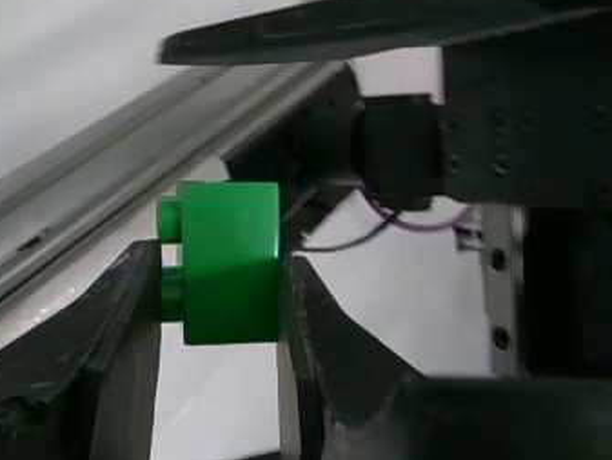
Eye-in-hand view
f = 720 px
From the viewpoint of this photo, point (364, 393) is 8 cm away.
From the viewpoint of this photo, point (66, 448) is 7 cm away.
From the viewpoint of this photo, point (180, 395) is 52 cm away.
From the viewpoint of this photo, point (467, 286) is 95 cm away.
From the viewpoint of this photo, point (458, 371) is 94 cm away.
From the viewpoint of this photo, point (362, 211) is 72 cm away.
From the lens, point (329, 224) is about 67 cm away.
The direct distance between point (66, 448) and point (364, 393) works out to 3 cm.
